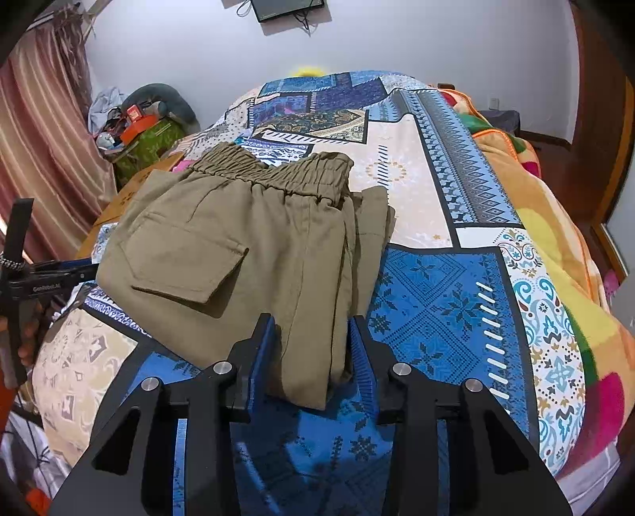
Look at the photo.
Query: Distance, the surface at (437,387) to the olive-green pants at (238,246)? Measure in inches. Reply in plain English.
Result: Straight-line distance, the surface at (437,387) to the olive-green pants at (238,246): 5.0in.
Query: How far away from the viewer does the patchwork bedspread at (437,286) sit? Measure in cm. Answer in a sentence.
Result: Relative to the camera, the patchwork bedspread at (437,286) sits at a depth of 16.1cm.
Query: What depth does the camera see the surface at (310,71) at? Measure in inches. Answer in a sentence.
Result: The depth of the surface at (310,71) is 45.9in.
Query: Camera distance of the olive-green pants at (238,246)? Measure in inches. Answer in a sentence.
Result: Seen from the camera, the olive-green pants at (238,246) lies at a depth of 5.7in.
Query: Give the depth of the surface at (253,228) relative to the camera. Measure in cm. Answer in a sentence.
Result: In camera coordinates, the surface at (253,228) has a depth of 15.7cm.
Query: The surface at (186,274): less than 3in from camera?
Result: no
